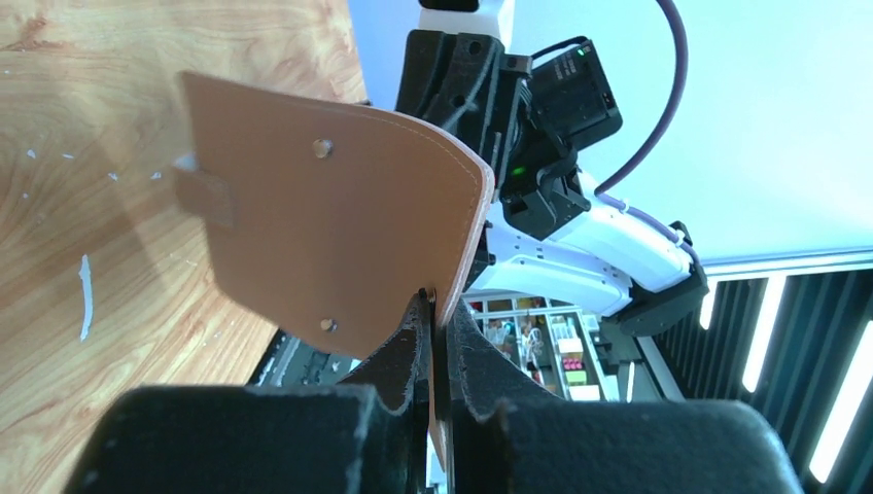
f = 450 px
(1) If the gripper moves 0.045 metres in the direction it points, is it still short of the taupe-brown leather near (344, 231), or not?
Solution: no
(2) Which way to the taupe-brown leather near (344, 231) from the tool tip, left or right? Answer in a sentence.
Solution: Measured against the claw, the taupe-brown leather near (344, 231) lies left.
